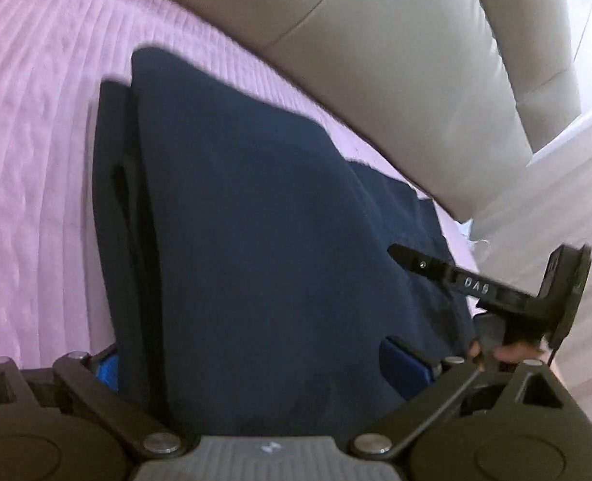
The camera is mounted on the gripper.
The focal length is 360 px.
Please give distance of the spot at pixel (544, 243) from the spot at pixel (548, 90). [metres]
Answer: The spot at pixel (544, 243) and the spot at pixel (548, 90) are 0.731 metres apart.
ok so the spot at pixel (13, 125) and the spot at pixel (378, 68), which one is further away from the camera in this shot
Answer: Of the spot at pixel (13, 125) and the spot at pixel (378, 68), the one sitting further away is the spot at pixel (378, 68).
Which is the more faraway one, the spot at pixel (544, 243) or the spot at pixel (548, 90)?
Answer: Ranking the spot at pixel (544, 243) and the spot at pixel (548, 90) by depth, the farther comes out as the spot at pixel (544, 243).
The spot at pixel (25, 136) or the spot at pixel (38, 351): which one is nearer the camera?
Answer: Between the spot at pixel (25, 136) and the spot at pixel (38, 351), the one closer to the camera is the spot at pixel (38, 351).
